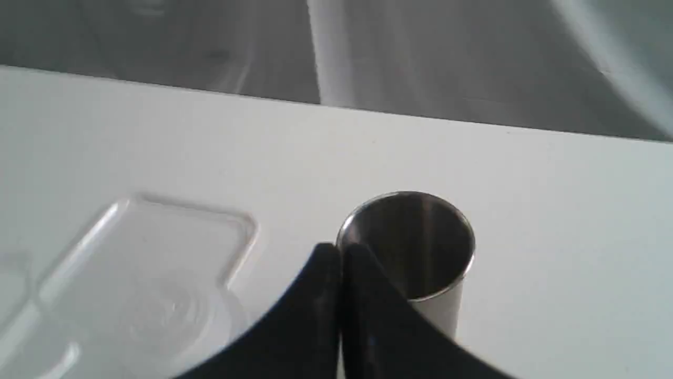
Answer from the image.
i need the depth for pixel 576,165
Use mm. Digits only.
508
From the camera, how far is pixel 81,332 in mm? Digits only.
462
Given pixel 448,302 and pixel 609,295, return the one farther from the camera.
pixel 609,295
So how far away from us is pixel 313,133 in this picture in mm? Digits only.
628
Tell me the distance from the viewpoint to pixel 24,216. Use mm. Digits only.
609
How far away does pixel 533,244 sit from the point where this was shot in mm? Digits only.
443
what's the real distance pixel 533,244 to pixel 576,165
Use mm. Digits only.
120
